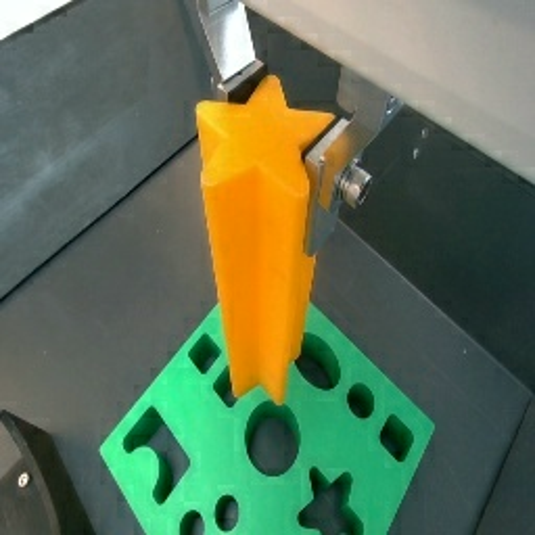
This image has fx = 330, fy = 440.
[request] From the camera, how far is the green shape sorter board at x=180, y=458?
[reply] 13.4 inches
